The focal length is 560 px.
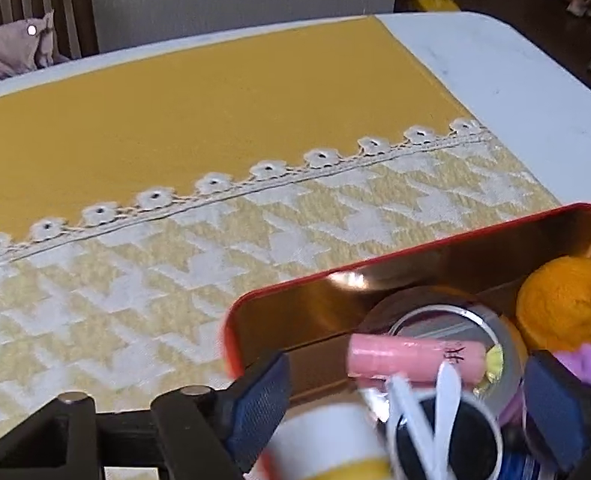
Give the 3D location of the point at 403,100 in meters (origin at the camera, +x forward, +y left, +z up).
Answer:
(0.394, -0.076, 0.102)

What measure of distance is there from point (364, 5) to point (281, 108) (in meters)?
0.990

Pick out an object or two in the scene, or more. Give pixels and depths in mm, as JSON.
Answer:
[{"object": "yellow cloth", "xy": [127, 148], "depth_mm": 362}, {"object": "yellow-and-white houndstooth cloth", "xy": [37, 321], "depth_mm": 277}, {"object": "table", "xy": [534, 88], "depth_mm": 416}, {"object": "pink tube", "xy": [409, 356], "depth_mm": 203}]

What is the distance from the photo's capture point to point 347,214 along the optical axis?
0.321 metres

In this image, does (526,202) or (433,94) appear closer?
(526,202)

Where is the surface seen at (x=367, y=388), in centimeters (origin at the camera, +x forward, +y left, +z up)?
(20.9, -2.7, -5.7)

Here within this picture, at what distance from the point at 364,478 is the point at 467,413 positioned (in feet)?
0.160

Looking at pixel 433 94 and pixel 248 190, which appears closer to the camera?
pixel 248 190

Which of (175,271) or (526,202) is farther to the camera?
(526,202)

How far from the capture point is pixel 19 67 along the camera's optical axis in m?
0.729

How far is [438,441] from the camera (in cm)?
18.0

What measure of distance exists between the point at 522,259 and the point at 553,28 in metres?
2.196

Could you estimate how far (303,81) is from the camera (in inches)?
16.11

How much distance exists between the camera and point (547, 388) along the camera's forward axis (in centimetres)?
11.3

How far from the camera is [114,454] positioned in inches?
3.76

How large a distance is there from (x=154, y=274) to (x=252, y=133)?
0.410ft

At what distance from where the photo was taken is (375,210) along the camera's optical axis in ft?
1.059

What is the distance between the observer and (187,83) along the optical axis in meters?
0.410
